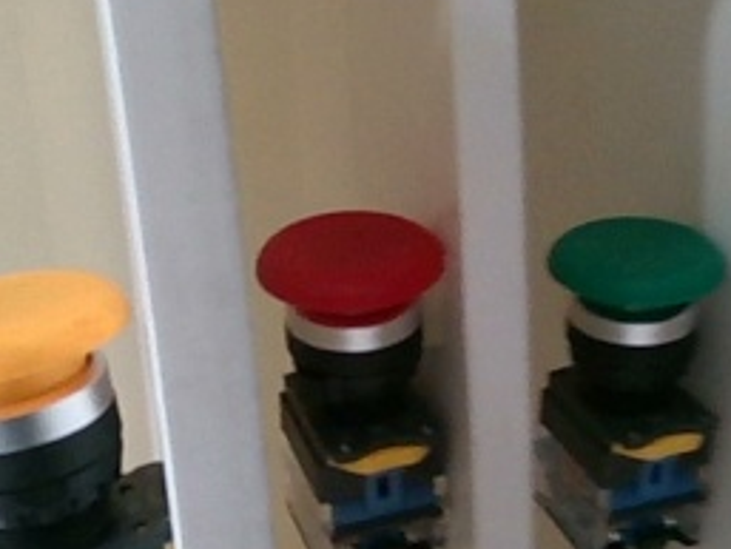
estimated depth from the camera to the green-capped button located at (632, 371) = 24.8 cm
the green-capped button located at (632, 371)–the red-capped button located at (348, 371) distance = 6.7 cm
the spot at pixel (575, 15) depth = 28.7 cm
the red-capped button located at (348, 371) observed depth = 22.6 cm
